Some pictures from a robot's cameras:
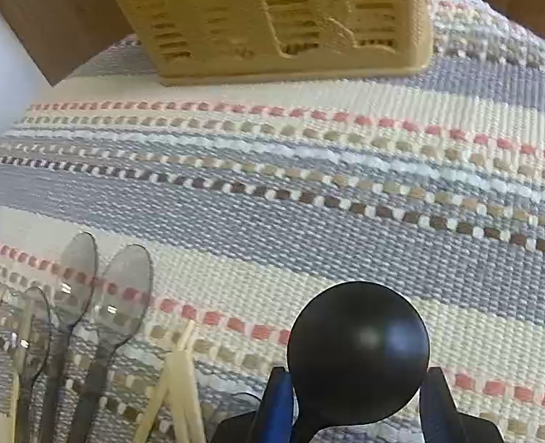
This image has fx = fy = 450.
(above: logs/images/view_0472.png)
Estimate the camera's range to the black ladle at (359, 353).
11.5 centimetres.
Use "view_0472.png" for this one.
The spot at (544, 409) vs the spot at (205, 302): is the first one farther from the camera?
No.
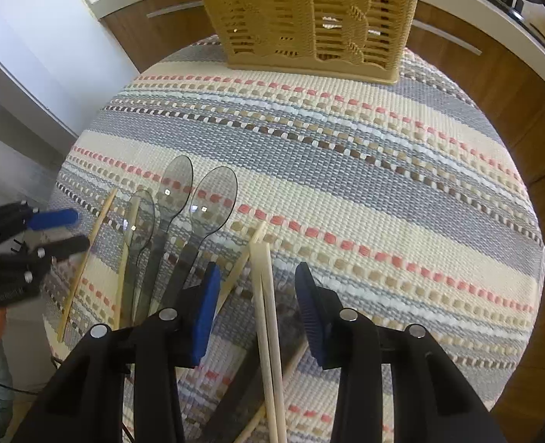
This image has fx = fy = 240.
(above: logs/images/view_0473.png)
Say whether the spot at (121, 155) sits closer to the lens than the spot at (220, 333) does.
No.
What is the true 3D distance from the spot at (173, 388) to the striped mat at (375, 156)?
19.0 centimetres.
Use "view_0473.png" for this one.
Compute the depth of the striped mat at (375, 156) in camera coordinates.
17.1 centimetres.
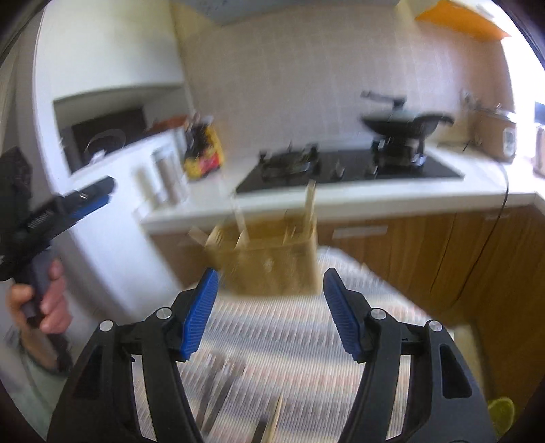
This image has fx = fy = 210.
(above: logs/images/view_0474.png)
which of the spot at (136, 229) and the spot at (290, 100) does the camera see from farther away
The spot at (290, 100).
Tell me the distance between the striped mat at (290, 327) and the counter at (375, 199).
32.8 centimetres.
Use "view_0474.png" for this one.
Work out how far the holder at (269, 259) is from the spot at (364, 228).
28.5 centimetres.
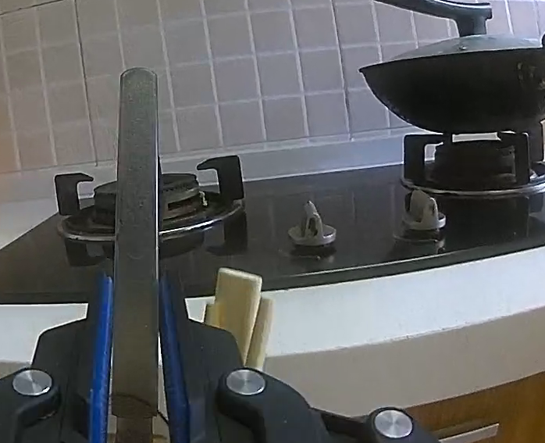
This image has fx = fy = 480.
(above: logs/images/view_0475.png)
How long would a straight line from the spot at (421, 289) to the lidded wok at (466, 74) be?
25.3 centimetres.
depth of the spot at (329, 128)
82.7 centimetres.
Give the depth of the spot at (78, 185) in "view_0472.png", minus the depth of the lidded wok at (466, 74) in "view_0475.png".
-17.0 centimetres.
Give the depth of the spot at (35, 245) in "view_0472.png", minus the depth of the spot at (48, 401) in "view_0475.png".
19.6 centimetres.
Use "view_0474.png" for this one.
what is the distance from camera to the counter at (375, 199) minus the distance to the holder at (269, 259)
9.8 centimetres.
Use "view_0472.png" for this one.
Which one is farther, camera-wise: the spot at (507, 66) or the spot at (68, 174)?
The spot at (68, 174).
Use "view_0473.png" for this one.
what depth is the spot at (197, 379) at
14.4 centimetres.
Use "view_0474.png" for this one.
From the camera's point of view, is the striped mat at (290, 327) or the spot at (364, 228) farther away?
The spot at (364, 228).
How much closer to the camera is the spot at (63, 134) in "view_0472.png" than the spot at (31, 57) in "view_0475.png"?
42.7 centimetres.
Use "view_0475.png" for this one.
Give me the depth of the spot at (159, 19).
75.4 centimetres.
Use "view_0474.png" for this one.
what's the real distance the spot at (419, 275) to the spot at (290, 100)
90.7 centimetres.
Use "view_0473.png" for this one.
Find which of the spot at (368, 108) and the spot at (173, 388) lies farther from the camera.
The spot at (368, 108).
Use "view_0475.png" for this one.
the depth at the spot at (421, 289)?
31.5 centimetres.
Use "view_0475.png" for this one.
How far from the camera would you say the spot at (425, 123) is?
55.1 centimetres.
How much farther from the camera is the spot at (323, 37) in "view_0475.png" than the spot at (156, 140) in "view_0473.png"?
58.4 centimetres.
